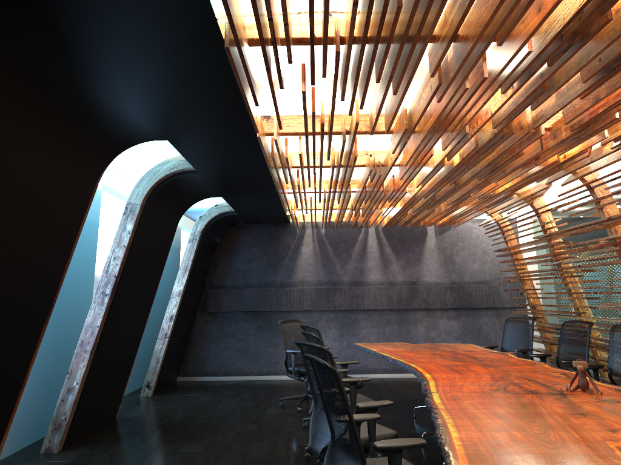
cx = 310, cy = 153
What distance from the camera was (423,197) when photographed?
752 centimetres

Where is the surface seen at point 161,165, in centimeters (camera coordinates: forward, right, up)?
(644, -181, -15)

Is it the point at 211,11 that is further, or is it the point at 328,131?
the point at 328,131

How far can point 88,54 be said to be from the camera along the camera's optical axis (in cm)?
330

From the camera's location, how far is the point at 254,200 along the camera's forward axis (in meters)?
8.34

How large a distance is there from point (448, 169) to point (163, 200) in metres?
3.58

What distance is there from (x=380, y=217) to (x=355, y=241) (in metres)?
1.25

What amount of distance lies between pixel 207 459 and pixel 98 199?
164 inches

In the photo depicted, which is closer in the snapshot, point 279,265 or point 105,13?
point 105,13

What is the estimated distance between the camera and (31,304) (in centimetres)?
436

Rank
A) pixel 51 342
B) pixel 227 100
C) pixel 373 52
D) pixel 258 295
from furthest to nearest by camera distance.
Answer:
pixel 258 295 > pixel 51 342 > pixel 227 100 > pixel 373 52

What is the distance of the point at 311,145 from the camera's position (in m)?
7.24

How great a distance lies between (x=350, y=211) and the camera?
30.4ft

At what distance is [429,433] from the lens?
18.8 feet

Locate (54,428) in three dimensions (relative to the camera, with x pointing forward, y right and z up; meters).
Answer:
(5.69, -2.74, -2.96)

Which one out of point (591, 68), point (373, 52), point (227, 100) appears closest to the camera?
point (373, 52)

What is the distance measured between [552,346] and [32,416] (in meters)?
7.80

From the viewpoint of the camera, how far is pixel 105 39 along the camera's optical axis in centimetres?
312

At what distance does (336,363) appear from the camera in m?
6.26

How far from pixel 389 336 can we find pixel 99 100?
834cm

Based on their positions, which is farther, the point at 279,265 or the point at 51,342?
the point at 279,265

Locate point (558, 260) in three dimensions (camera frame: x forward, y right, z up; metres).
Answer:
(7.47, 3.48, -1.51)

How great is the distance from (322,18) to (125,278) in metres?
4.71
